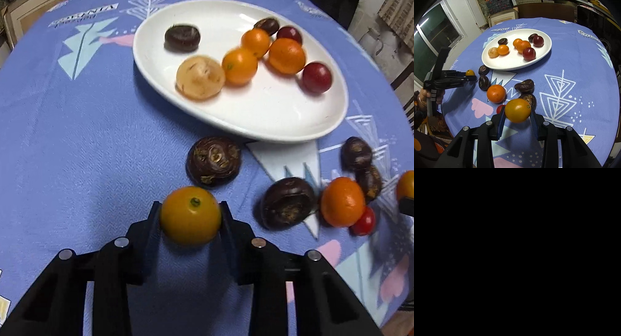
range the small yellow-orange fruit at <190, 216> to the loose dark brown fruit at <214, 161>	5.1 cm
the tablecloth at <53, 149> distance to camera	13.9 cm
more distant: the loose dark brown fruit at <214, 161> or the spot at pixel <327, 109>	the spot at pixel <327, 109>
